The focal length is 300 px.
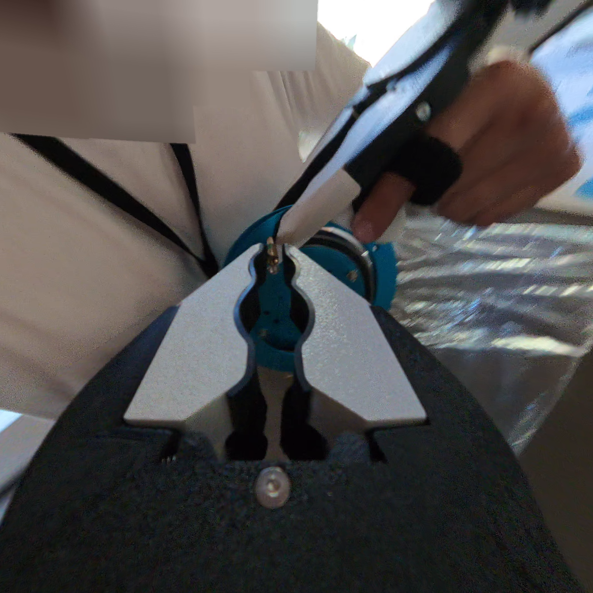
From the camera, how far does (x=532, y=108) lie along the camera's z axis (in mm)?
139

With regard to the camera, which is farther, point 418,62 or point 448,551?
point 418,62

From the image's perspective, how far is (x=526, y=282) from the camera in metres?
0.210

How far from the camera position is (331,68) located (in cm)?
27.6

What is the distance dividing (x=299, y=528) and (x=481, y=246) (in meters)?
0.260

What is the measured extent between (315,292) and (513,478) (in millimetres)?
64

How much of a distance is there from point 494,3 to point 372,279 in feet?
0.440

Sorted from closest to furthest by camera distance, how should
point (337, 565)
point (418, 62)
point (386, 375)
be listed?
point (337, 565)
point (386, 375)
point (418, 62)

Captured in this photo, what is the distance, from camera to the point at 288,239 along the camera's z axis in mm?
164

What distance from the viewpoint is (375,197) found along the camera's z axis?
0.498ft

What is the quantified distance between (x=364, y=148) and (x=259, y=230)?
6.9 centimetres

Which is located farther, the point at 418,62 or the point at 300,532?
the point at 418,62

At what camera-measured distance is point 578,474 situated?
0.459ft

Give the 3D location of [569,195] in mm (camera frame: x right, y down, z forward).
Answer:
(209, -79, 242)

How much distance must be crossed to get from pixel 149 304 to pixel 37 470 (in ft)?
0.796

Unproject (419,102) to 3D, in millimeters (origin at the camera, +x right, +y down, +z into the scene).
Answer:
(49, -79, 121)

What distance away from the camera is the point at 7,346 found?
189 mm

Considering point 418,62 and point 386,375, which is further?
point 418,62

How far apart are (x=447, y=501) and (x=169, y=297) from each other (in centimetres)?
28.9

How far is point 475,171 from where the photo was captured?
157 mm

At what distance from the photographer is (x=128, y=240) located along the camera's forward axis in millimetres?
236

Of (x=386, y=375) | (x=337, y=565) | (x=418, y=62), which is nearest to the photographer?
(x=337, y=565)

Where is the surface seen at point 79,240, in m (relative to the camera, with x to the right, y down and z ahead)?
(-0.161, -0.042, 0.211)
